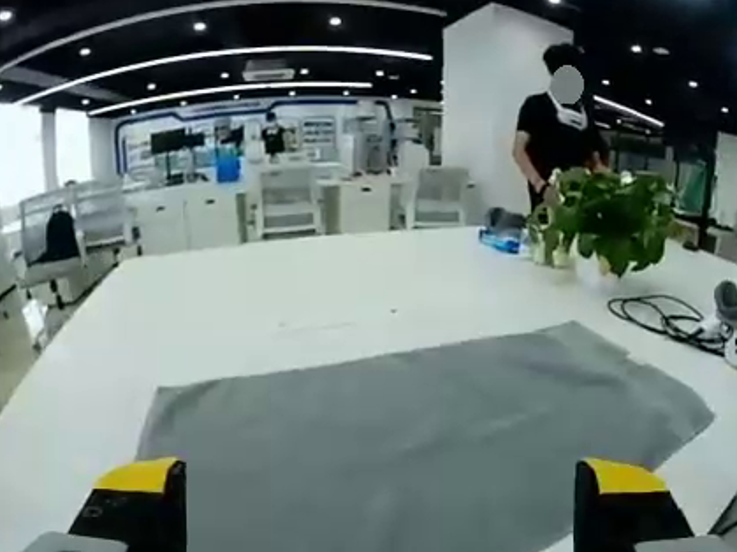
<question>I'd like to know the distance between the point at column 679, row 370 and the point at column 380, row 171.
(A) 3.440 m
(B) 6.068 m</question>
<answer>(A)</answer>
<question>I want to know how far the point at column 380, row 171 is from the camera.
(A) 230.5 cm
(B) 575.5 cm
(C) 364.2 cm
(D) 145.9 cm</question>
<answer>(C)</answer>
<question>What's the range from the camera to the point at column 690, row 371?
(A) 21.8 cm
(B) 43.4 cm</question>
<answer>(B)</answer>
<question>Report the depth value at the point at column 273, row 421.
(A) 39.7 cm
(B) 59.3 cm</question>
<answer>(A)</answer>
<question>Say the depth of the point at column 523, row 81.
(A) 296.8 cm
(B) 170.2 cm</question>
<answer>(A)</answer>
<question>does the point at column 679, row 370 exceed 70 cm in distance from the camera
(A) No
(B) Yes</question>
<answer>(A)</answer>
